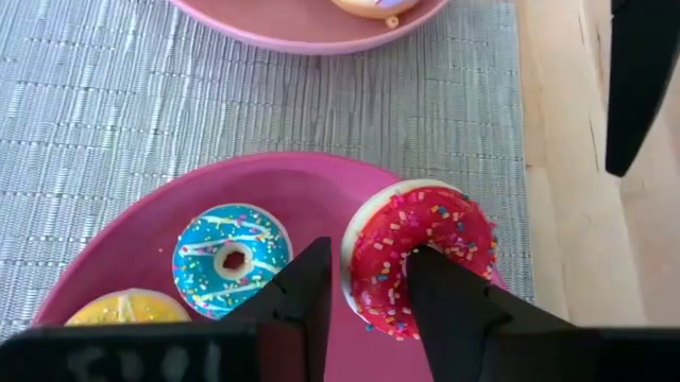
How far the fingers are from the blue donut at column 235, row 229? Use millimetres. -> 65
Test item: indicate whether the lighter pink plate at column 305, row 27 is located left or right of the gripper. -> left
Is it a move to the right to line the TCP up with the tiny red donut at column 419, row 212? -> yep
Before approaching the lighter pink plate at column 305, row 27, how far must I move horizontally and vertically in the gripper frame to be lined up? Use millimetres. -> 31 to the left, 77 up
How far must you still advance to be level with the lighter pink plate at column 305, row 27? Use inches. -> 4.3
